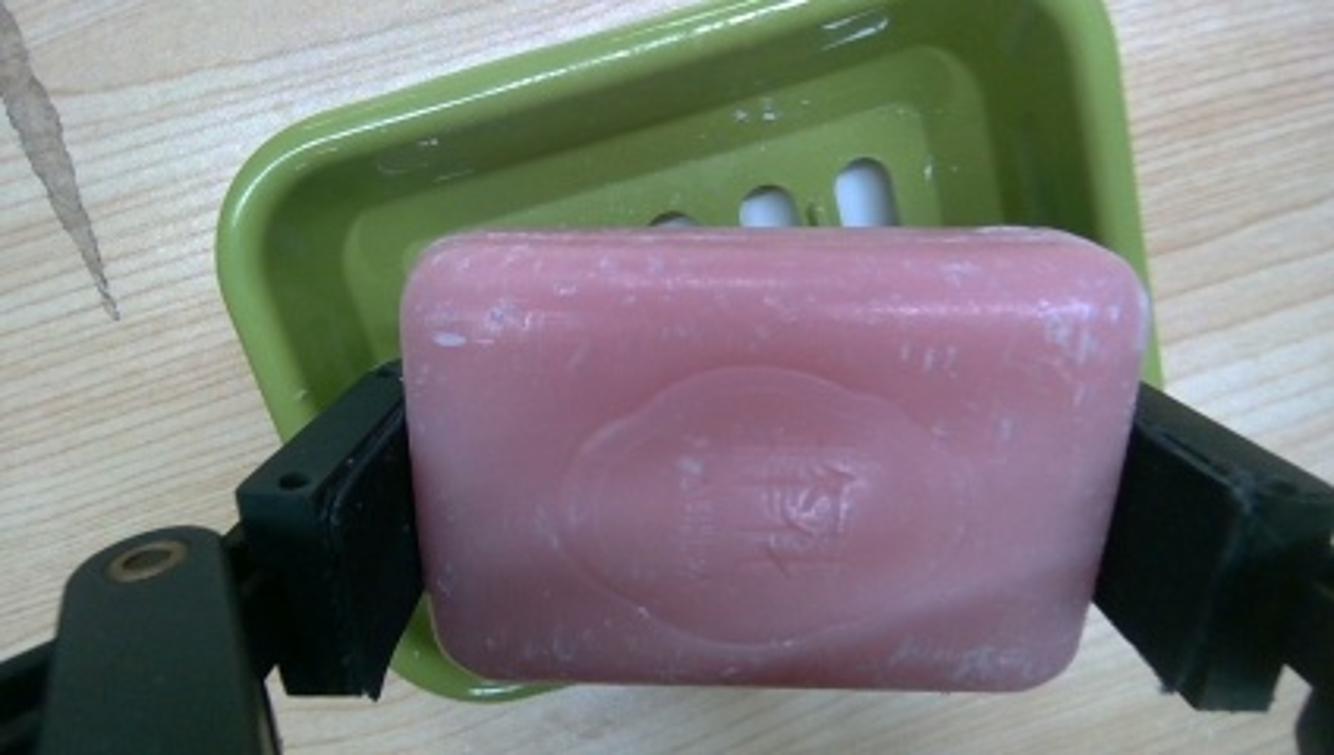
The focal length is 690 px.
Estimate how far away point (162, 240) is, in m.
0.129
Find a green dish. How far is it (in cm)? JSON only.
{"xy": [618, 130], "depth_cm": 11.0}
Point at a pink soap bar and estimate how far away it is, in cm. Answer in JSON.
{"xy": [772, 432], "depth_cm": 6.5}
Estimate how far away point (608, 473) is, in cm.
6.7
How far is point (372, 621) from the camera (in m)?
0.071
